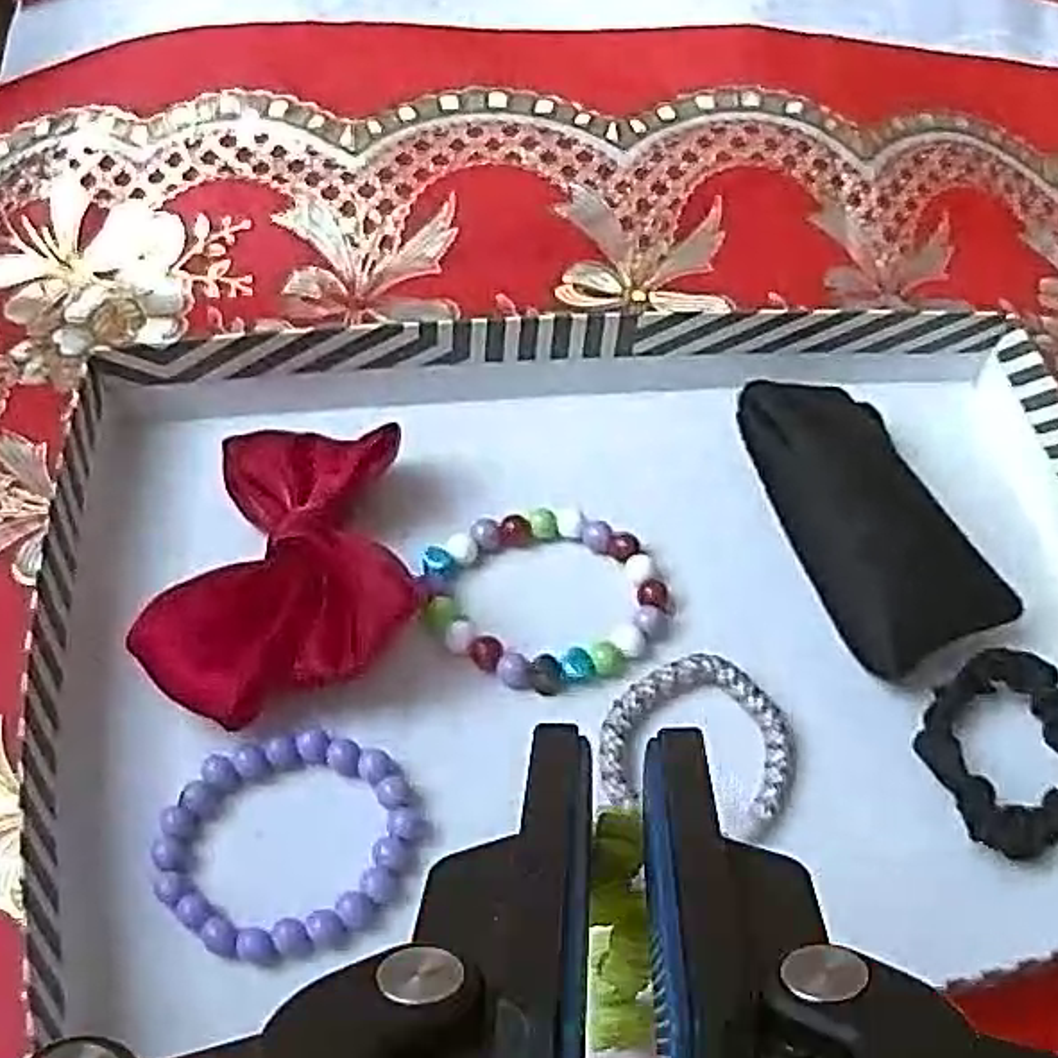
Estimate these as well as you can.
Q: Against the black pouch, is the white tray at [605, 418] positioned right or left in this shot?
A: left
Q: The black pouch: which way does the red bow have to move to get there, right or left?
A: right
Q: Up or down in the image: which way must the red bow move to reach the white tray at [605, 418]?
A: up
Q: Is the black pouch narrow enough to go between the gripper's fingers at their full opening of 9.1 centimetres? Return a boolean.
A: true
